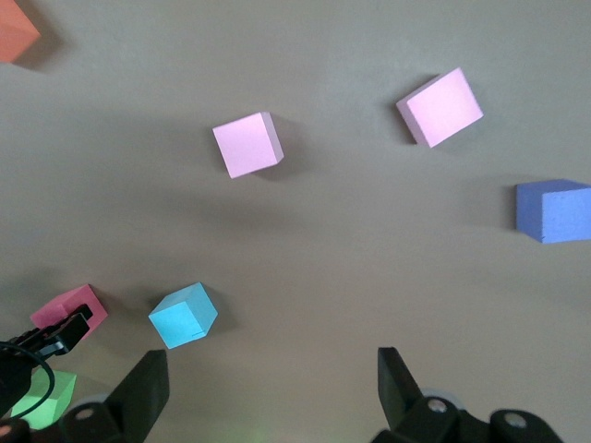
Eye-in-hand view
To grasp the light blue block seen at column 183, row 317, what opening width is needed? I'd say 80 mm.
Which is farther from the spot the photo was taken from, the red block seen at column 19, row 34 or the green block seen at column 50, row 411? the green block
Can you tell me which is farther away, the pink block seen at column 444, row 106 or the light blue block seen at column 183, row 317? Farther: the light blue block
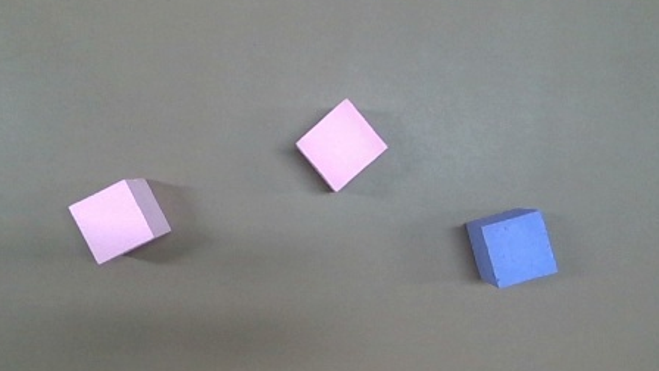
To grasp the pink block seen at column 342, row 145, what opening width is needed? I'd say 61 mm.
